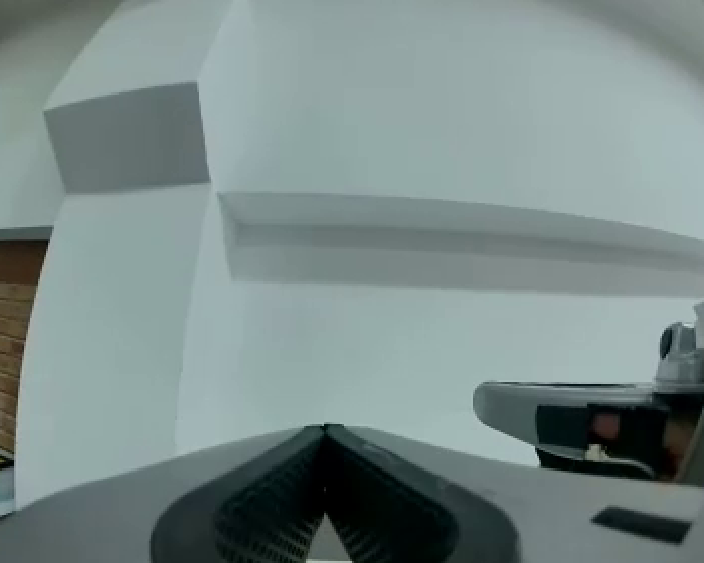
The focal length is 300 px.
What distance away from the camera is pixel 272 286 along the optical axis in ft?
2.279

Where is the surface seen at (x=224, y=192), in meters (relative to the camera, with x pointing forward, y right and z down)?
(0.581, -0.262, -0.188)

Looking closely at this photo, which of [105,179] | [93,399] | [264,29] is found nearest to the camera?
[93,399]

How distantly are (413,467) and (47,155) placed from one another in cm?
117.5

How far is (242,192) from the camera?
58.3 cm

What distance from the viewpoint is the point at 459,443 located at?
63.2 centimetres

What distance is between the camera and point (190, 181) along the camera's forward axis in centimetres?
54.8

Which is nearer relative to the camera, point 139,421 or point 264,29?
point 139,421

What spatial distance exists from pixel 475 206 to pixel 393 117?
0.923 ft

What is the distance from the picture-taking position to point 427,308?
2.342ft

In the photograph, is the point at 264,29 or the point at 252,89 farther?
the point at 264,29

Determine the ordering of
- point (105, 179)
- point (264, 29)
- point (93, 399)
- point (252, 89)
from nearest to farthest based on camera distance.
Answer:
point (93, 399) → point (105, 179) → point (252, 89) → point (264, 29)

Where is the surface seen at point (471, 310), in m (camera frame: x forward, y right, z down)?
(0.723, 0.291, 0.070)

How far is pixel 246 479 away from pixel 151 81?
679 mm

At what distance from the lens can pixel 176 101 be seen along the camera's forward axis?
0.463 metres

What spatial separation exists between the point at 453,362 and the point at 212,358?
53.4 centimetres

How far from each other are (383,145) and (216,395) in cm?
65.6

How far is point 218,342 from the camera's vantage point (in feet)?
1.996

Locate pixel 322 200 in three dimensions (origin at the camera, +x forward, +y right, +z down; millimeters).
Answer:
(620, -59, -171)

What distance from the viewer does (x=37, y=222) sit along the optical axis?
0.561 meters

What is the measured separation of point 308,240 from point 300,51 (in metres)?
0.548

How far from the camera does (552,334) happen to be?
2.379ft

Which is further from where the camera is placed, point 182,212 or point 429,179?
point 429,179
